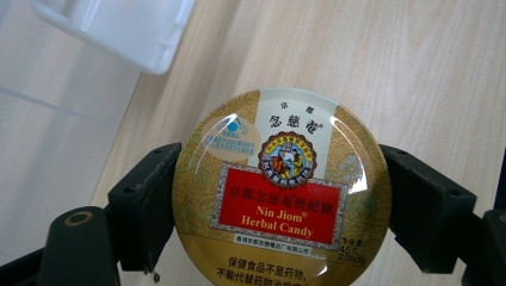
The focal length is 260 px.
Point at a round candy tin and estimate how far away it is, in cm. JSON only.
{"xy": [282, 203], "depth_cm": 7.7}
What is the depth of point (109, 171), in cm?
16.1
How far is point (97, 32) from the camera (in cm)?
9.3
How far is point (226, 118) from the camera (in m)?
0.08
